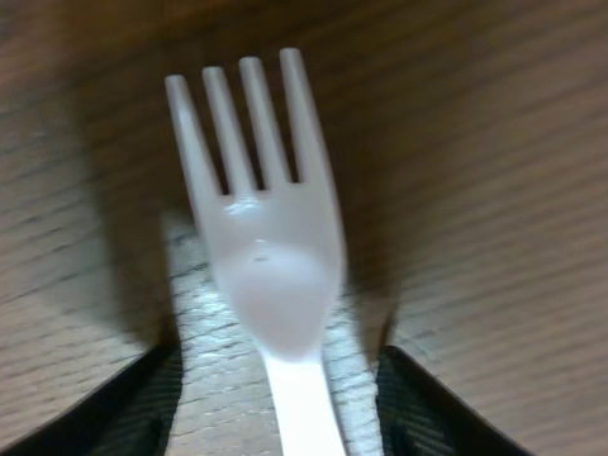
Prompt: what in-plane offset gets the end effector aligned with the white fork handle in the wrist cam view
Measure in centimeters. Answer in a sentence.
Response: To face the white fork handle head-on, the hand should translate 0.8 cm to the right and 2.0 cm down.

